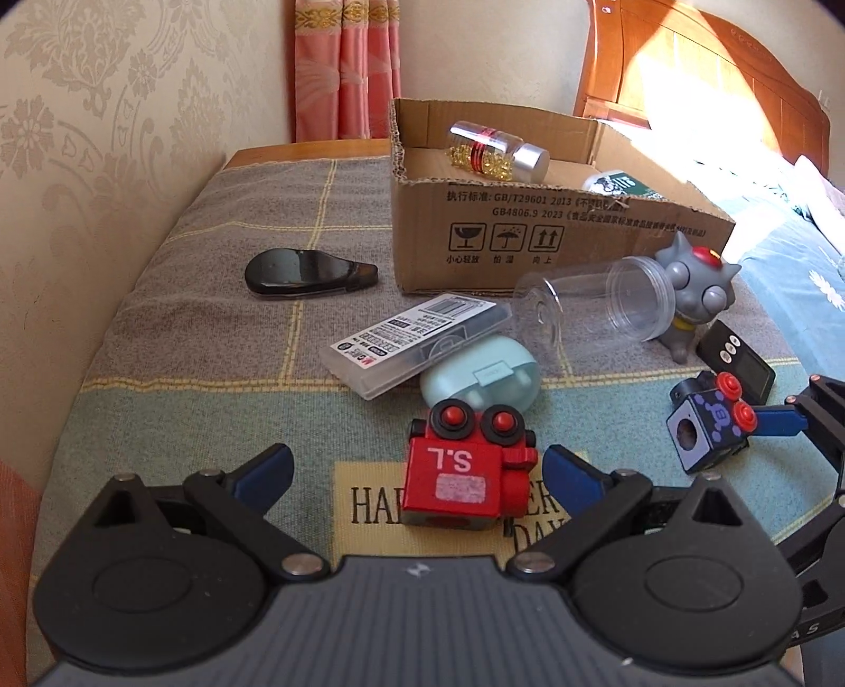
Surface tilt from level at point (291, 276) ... 5 deg
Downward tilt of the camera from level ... 48 deg
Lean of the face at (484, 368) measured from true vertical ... 88 deg
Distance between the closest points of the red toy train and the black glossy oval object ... 11.2 cm
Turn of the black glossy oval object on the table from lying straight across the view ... 2 deg
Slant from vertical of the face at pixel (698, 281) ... 31 deg
